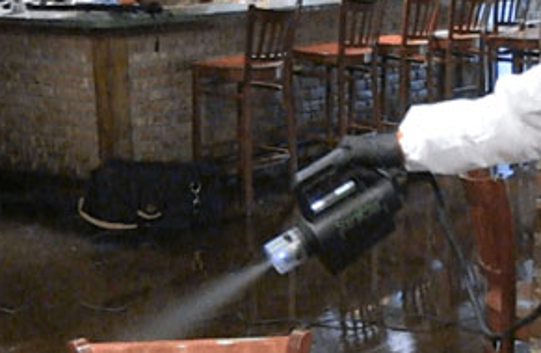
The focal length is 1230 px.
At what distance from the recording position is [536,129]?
7.90 ft

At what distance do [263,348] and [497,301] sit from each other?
145 centimetres

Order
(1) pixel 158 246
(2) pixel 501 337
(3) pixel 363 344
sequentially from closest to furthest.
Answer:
(2) pixel 501 337 → (3) pixel 363 344 → (1) pixel 158 246

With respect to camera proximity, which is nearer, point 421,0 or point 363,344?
point 363,344

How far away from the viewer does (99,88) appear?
6724mm

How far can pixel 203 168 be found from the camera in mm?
6315

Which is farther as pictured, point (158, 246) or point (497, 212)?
point (158, 246)

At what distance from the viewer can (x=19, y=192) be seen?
22.8 ft

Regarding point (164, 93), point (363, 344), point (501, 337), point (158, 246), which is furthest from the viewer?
point (164, 93)

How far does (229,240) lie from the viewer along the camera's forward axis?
5897 mm

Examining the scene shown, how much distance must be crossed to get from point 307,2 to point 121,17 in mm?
1418

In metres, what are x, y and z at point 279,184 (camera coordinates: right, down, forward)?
(0.05, 0.05, 7.06)

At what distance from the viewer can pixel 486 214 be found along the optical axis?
3260mm

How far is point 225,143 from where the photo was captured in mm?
7250

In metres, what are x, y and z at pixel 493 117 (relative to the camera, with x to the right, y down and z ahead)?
(0.44, -0.12, 2.44)

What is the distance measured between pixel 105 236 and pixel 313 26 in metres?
2.42

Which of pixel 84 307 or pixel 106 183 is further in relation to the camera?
pixel 106 183

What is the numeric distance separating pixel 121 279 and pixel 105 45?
1799 mm

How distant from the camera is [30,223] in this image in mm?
6300

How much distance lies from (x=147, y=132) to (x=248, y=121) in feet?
2.06

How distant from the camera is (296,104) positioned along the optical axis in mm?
7676

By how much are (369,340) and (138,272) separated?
1325 millimetres

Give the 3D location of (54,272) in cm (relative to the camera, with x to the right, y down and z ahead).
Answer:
(-95, 42, 546)
